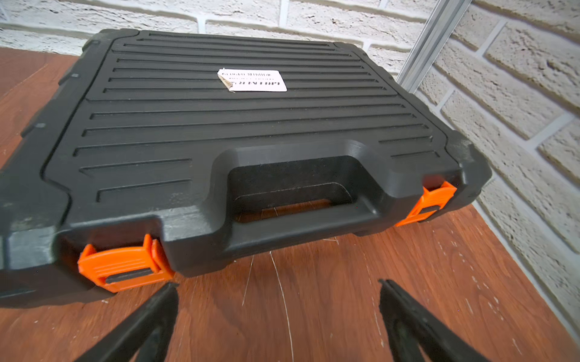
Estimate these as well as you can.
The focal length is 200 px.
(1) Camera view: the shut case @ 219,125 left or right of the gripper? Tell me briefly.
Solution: Looks like left.
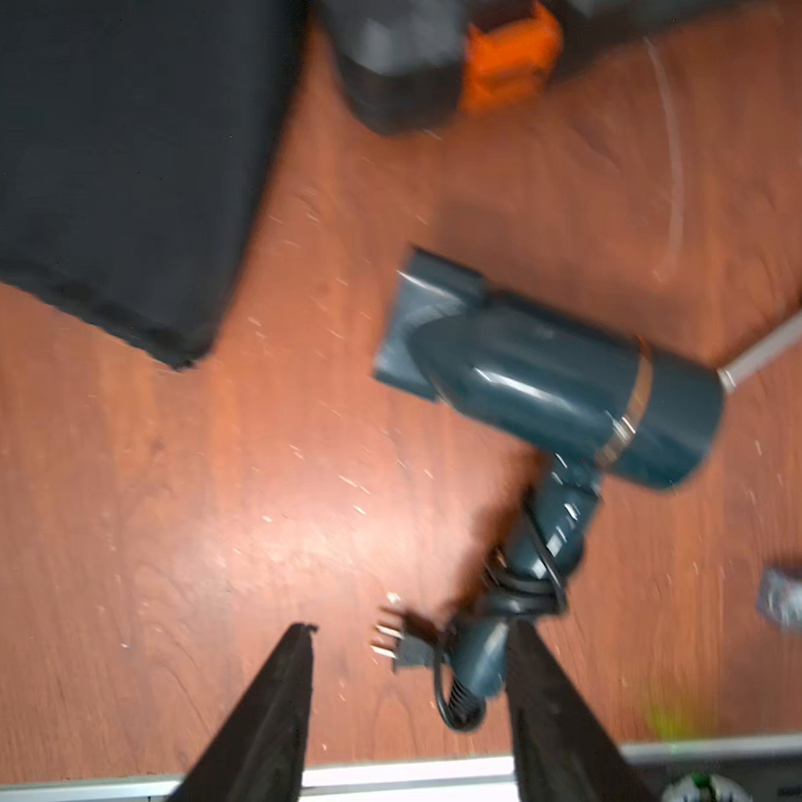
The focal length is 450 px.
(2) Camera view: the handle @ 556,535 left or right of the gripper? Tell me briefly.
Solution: Looks like right.
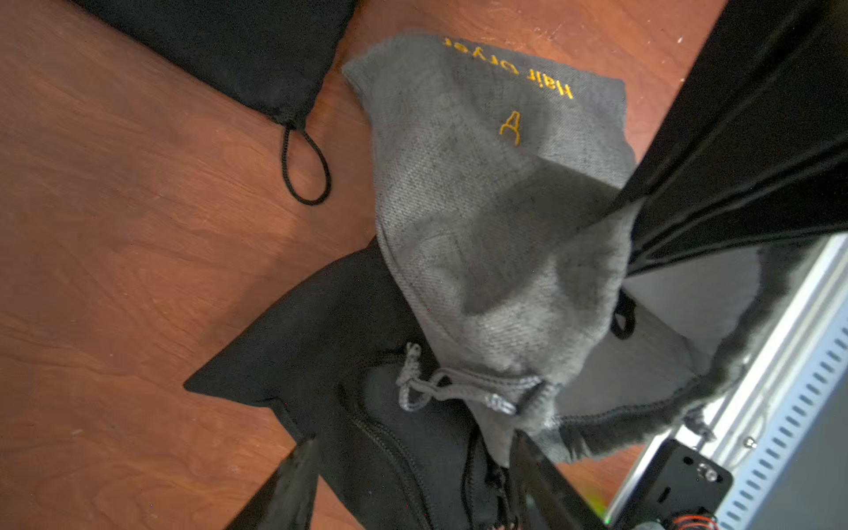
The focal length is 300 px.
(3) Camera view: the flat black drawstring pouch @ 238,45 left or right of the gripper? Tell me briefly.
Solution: Looks like left.
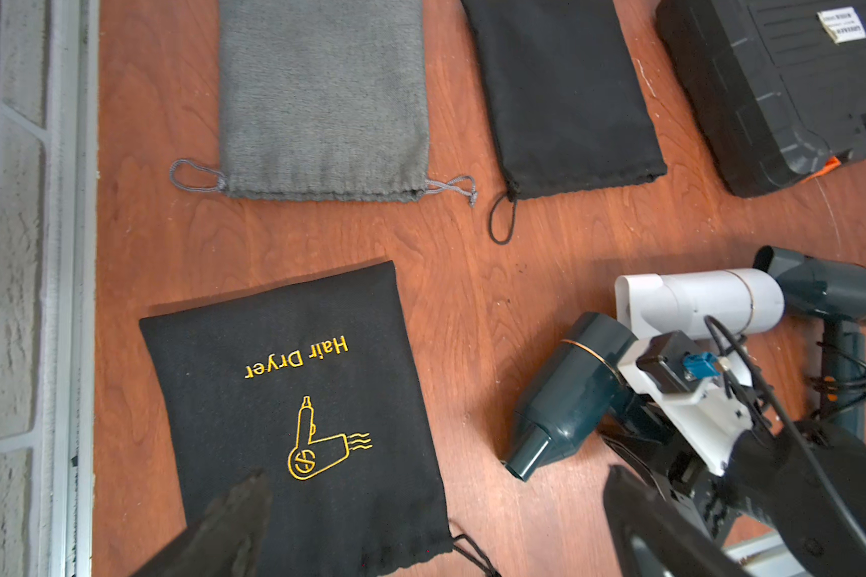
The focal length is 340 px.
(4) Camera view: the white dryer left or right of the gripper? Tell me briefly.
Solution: Looks like right.
